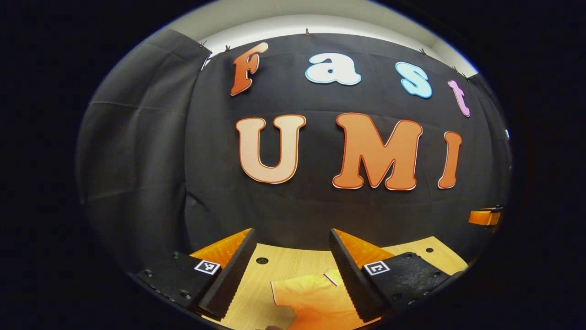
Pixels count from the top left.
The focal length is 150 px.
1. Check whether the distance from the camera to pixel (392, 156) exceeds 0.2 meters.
yep
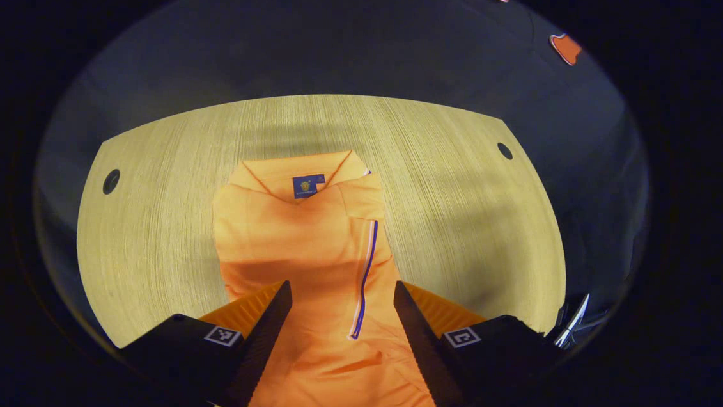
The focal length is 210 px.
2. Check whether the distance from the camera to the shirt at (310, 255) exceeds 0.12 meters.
yep
